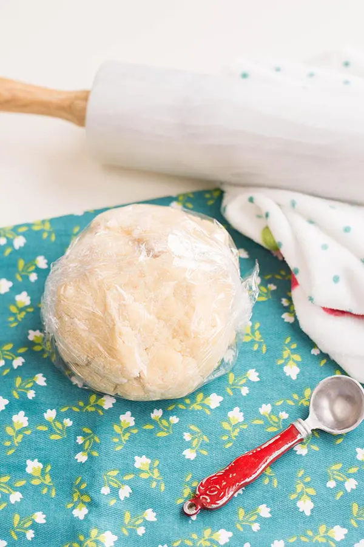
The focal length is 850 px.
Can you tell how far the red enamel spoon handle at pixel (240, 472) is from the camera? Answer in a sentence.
The distance from the camera to the red enamel spoon handle at pixel (240, 472) is 0.44 meters.

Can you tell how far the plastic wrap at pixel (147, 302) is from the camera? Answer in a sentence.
The distance from the camera to the plastic wrap at pixel (147, 302) is 0.44 meters.

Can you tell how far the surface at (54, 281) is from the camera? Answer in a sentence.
The distance from the camera to the surface at (54, 281) is 0.46 meters.

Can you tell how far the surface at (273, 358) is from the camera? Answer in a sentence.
The distance from the camera to the surface at (273, 358) is 0.48 meters.

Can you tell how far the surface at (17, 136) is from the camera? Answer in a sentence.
The distance from the camera to the surface at (17, 136) is 0.56 meters.

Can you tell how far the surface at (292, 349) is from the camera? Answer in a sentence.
The distance from the camera to the surface at (292, 349) is 0.49 meters.

